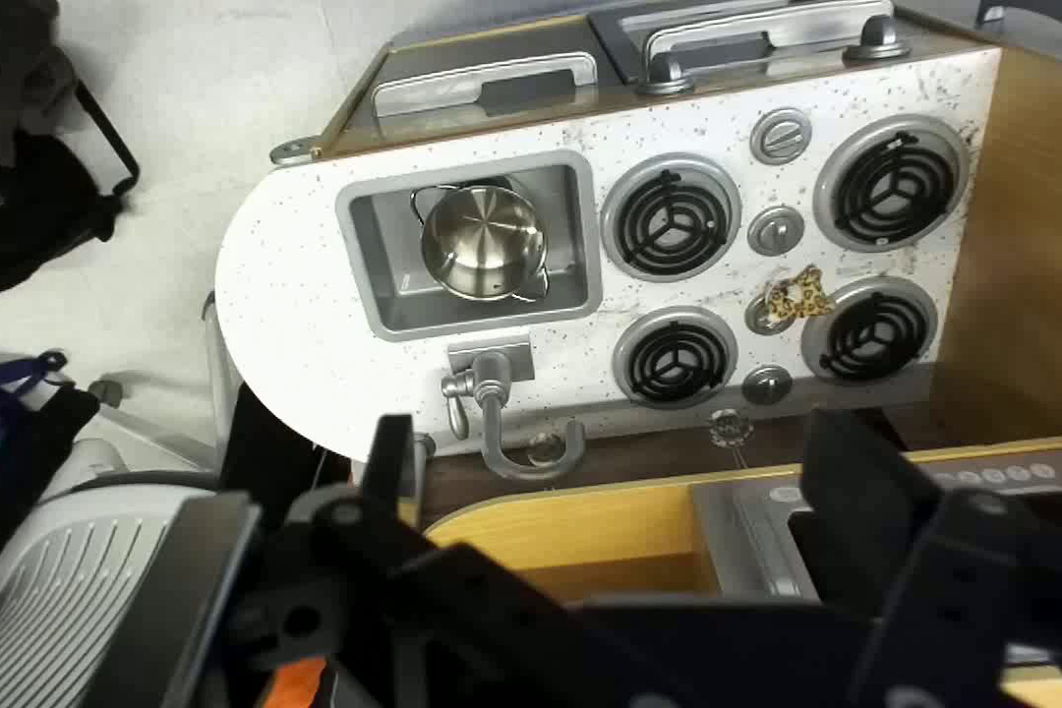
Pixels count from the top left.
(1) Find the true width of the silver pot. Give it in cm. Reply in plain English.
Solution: The width across the silver pot works out to 13.1 centimeters.
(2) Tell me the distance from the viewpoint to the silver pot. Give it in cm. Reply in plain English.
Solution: From the lens, the silver pot is about 75.2 centimeters away.
